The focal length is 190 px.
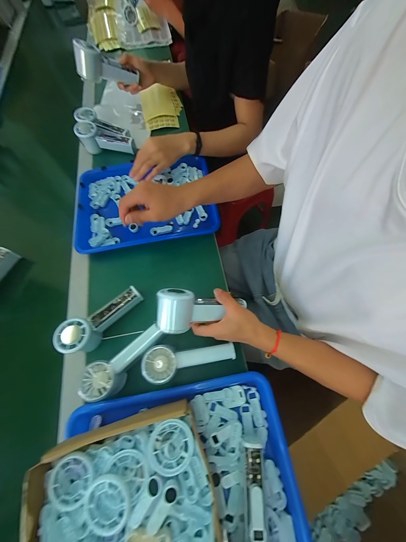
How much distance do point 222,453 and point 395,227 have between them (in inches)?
14.67

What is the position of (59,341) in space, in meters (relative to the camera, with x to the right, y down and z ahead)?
(-0.239, 0.117, 0.310)

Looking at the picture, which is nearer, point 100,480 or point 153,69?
point 100,480

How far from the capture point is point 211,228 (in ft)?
1.379

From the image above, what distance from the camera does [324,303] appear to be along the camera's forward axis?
0.858 ft

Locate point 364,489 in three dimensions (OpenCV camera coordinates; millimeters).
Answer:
(476, 644, 551)

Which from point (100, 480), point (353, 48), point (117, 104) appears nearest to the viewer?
point (353, 48)

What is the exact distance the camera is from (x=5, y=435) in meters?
0.401

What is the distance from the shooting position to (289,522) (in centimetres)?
26.2

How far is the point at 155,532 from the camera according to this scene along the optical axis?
217mm

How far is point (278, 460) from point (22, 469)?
50.3 centimetres

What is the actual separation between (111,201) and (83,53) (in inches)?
12.41

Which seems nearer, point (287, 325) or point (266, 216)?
point (287, 325)

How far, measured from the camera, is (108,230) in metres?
0.432

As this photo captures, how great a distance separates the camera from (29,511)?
0.214 meters

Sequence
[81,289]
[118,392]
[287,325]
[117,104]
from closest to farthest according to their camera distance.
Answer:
[118,392], [287,325], [81,289], [117,104]

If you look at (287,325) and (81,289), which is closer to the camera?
(287,325)

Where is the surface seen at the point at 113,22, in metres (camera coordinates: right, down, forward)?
(-0.390, -1.085, 0.814)

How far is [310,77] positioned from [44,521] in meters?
0.634

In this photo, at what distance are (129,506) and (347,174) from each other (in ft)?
1.486

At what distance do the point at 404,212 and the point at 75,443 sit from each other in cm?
42.6

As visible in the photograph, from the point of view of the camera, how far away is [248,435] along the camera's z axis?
0.969 feet

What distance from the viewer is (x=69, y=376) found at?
39.2 cm
